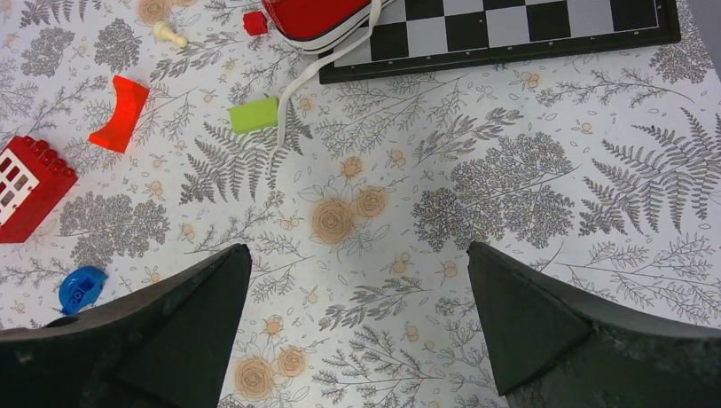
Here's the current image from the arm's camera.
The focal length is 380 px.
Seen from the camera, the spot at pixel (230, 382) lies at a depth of 376 millimeters.
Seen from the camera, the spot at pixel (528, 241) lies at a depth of 349 millimeters.
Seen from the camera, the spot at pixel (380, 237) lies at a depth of 368 millimeters.
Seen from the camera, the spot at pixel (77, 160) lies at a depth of 421 millimeters.
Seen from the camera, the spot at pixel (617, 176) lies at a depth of 343 millimeters.
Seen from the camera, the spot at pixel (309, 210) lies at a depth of 380 millimeters.
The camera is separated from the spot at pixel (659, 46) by 347 millimeters.
